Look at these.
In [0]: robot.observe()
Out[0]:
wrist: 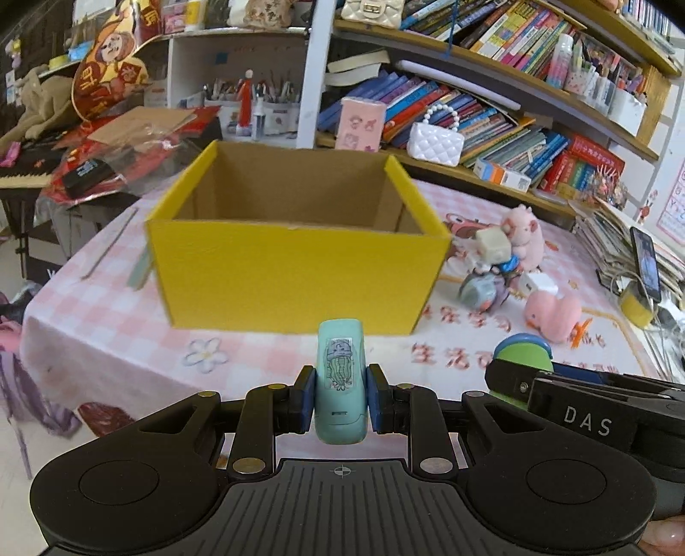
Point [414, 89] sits 62.4 centimeters from the camera.
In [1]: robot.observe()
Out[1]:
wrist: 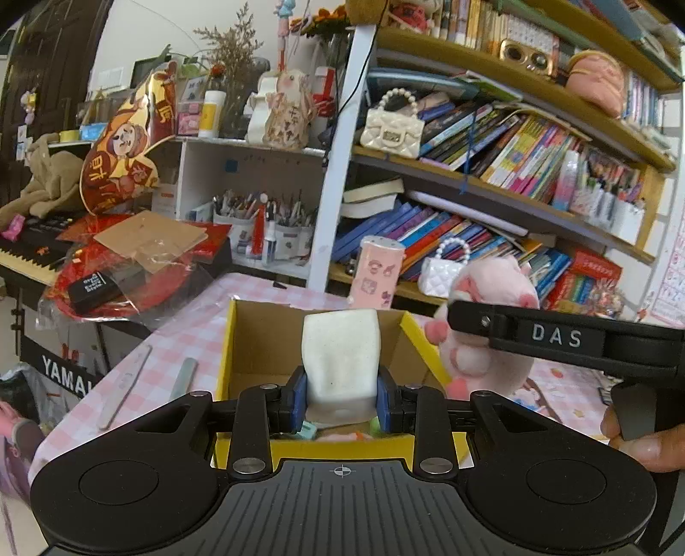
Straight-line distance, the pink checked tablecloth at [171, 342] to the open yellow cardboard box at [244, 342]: 14.8 centimeters.
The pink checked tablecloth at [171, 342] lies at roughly 44.5 centimeters from the camera.
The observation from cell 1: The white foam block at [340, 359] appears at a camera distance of 12.9 centimeters.
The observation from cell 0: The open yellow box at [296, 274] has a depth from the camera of 25.8 centimeters.
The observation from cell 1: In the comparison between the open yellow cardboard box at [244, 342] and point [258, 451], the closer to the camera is point [258, 451].
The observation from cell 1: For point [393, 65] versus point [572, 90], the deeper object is point [393, 65].
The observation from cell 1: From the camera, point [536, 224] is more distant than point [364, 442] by 54.0 centimeters.
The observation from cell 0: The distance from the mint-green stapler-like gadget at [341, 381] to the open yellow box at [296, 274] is 14.2 centimeters.
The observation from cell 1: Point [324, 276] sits 71.5 centimeters from the camera.
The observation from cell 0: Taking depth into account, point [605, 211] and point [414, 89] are 54.3 centimeters apart.
